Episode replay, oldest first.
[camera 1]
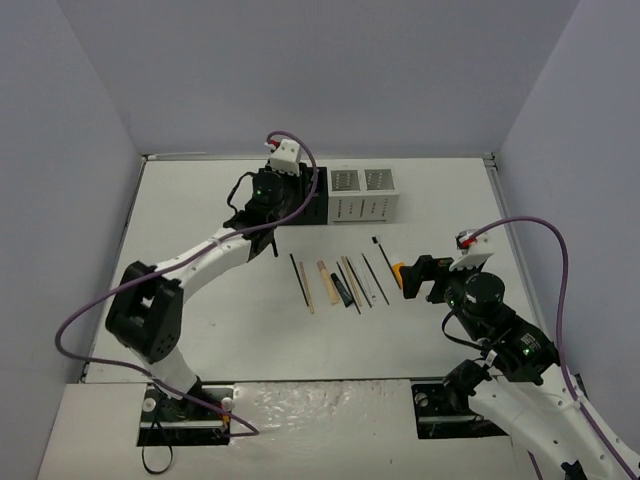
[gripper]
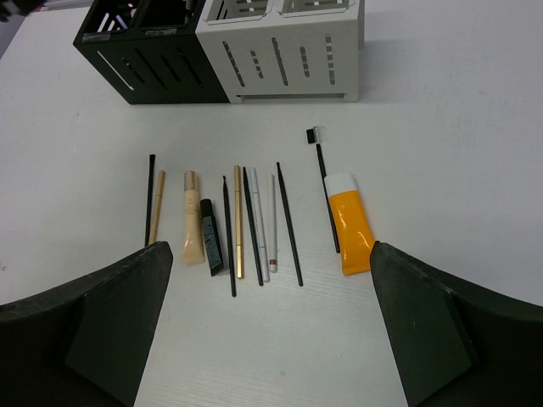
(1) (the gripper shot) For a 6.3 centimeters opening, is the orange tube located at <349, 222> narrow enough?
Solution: Yes
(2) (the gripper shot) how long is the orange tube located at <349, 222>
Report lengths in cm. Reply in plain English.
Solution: Maybe 11.6 centimeters.
